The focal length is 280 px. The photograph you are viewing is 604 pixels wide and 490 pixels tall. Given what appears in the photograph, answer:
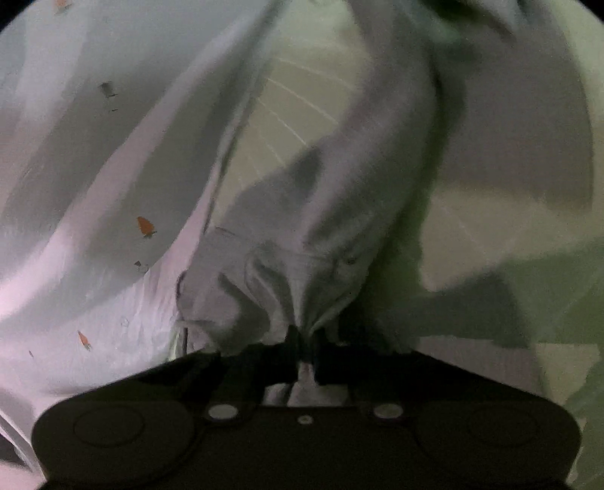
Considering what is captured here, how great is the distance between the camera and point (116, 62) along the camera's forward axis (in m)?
0.255

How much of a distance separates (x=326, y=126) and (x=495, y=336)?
0.700 feet

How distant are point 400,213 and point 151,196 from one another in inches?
17.44

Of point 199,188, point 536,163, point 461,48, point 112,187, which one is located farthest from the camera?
point 199,188

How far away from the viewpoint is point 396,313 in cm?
16.1

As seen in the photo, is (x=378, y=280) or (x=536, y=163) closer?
(x=536, y=163)

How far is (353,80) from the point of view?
0.691 feet

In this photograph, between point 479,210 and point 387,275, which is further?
point 387,275

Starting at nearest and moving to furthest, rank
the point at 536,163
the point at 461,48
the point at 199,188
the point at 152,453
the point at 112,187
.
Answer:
the point at 152,453 → the point at 536,163 → the point at 461,48 → the point at 112,187 → the point at 199,188

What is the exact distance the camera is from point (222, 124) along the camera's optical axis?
0.418 meters

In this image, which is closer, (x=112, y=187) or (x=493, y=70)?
(x=493, y=70)

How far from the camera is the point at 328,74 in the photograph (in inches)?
9.42

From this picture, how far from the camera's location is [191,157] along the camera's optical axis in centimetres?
43.2

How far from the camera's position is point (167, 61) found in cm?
29.7

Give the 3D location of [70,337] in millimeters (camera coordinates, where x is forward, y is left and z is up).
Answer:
(565, 647, -210)

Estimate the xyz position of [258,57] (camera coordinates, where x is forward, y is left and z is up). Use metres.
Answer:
(0.359, 0.073, 0.319)

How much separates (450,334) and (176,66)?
1.475ft

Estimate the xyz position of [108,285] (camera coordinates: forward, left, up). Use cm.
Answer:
(53.1, 44.1, -5.3)

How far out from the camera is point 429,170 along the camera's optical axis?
0.140 meters

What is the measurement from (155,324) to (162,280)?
158 mm

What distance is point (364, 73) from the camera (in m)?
0.199

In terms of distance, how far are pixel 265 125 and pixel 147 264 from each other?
0.403m

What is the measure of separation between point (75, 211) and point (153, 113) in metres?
0.228
